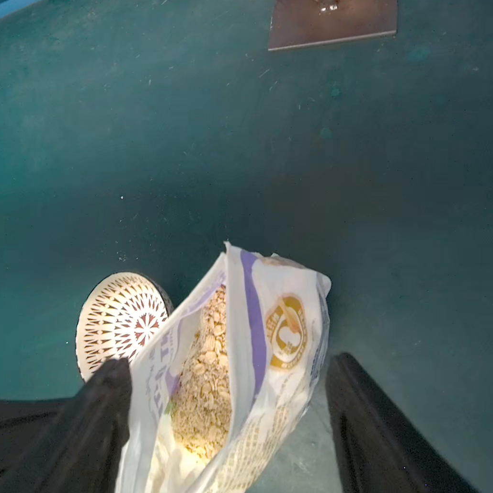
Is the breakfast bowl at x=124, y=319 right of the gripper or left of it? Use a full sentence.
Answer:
To bring the tool in line with the breakfast bowl at x=124, y=319, nudge it left.
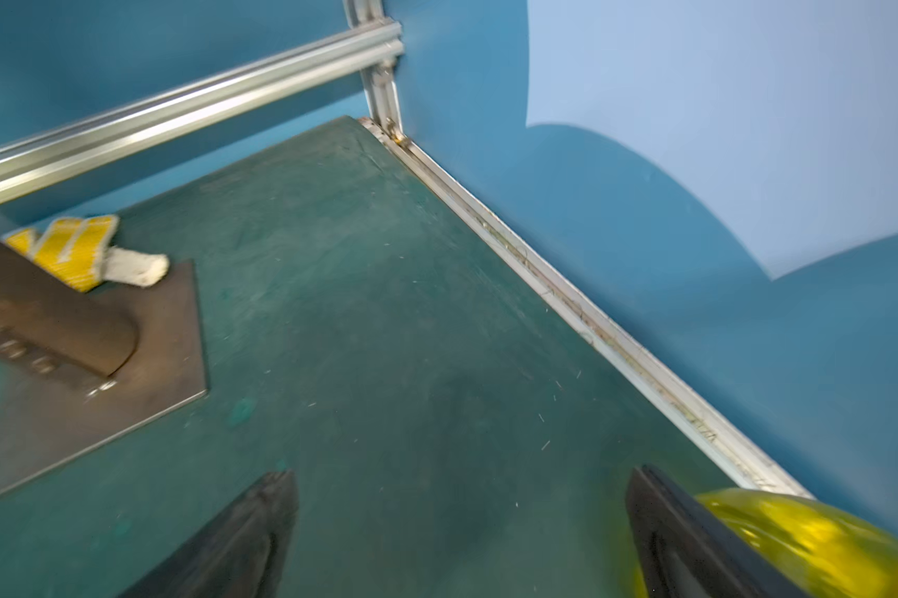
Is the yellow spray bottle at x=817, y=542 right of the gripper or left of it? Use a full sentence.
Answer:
To bring the tool in line with the yellow spray bottle at x=817, y=542, nudge it right.
